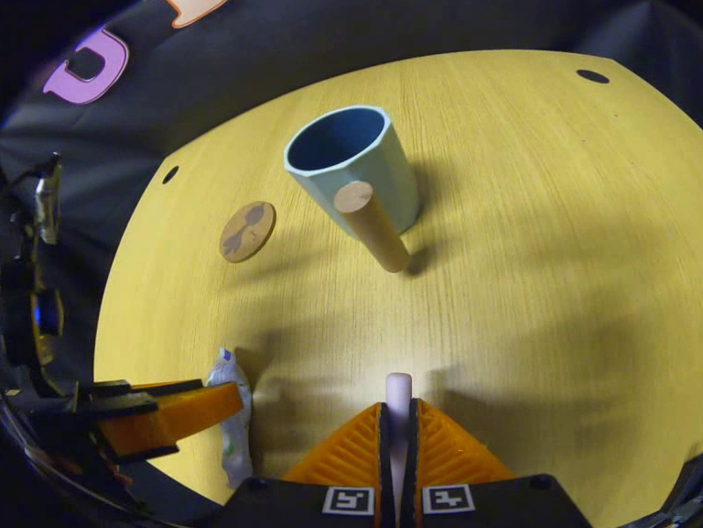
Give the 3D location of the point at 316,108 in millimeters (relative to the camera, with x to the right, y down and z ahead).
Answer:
(-66, -278, 404)

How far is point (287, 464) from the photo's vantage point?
18.7cm

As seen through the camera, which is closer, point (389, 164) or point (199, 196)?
point (389, 164)

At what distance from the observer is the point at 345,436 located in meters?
0.103

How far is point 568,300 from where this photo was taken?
0.509 feet

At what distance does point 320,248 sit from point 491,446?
0.739ft

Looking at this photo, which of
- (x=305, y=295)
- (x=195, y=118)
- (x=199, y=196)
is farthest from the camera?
(x=195, y=118)

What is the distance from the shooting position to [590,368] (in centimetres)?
12.9

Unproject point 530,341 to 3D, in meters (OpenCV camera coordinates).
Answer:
(0.113, 0.056, 0.156)

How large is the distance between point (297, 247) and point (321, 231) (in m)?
0.029

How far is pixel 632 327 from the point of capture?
0.405 ft

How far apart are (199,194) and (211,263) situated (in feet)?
0.594

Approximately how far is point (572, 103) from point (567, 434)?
38.3 cm

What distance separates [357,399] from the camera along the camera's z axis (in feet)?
0.623

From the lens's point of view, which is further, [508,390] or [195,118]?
[195,118]

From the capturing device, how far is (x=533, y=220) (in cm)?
19.0

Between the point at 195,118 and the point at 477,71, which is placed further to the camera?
the point at 195,118

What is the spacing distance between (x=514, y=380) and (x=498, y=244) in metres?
0.111

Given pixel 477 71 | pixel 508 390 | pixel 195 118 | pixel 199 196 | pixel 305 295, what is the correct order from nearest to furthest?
pixel 508 390 → pixel 305 295 → pixel 477 71 → pixel 199 196 → pixel 195 118

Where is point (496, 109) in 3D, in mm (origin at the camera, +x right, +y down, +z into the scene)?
(152, -203, 259)

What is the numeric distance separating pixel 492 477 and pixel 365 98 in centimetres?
46.5

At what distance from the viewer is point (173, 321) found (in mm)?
321

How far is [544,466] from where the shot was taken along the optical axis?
11.2 centimetres
